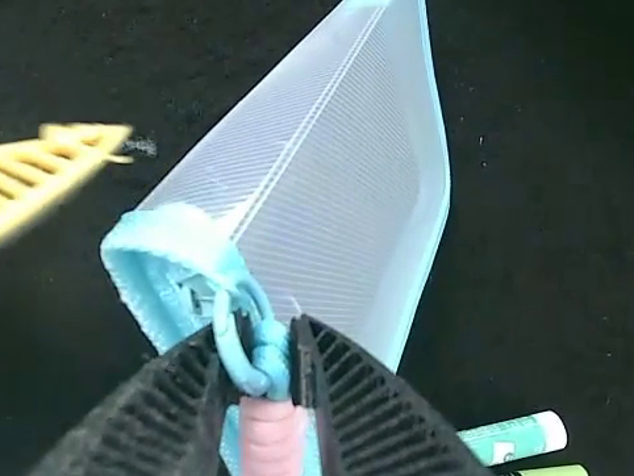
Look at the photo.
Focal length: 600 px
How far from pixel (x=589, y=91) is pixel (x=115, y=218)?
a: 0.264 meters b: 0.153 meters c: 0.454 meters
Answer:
a: 0.264 meters
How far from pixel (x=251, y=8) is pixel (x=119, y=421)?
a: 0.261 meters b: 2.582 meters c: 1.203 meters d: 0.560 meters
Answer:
a: 0.261 meters
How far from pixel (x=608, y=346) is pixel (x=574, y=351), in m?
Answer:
0.020 meters
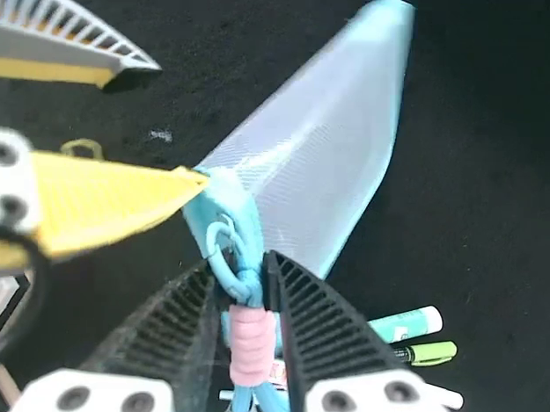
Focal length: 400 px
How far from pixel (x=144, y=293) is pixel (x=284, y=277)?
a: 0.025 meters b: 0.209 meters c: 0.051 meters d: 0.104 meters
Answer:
b: 0.209 meters
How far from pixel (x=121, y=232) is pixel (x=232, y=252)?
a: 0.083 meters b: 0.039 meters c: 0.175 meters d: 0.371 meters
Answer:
b: 0.039 meters
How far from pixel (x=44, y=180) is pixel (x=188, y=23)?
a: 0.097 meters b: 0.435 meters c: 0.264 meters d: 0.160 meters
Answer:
c: 0.264 meters
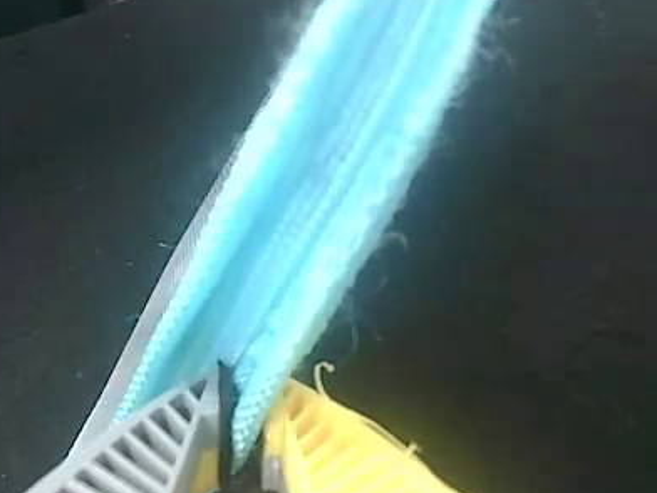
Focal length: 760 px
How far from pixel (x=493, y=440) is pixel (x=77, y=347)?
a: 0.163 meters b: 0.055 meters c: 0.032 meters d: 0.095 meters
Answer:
a: 0.163 meters
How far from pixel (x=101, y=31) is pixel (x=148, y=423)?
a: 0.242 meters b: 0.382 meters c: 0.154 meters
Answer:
b: 0.382 meters
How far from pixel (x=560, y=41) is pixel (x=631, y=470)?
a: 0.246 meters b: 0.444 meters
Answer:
a: 0.246 meters
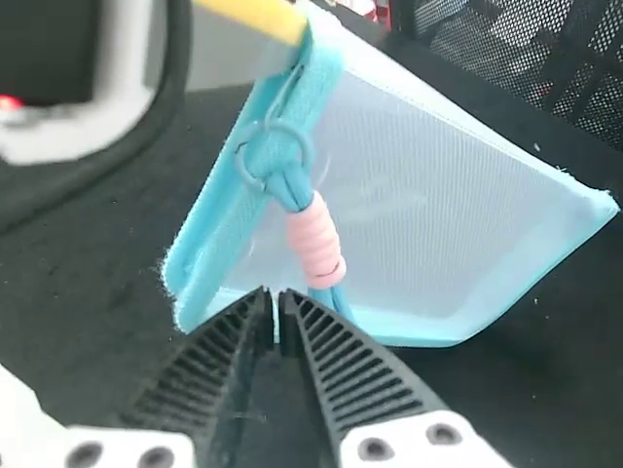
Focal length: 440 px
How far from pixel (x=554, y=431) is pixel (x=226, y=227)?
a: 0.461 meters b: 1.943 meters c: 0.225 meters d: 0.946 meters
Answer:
c: 0.225 meters
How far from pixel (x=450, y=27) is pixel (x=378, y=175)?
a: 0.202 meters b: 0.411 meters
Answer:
b: 0.411 meters
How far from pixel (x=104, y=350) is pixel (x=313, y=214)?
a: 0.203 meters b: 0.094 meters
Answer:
a: 0.203 meters
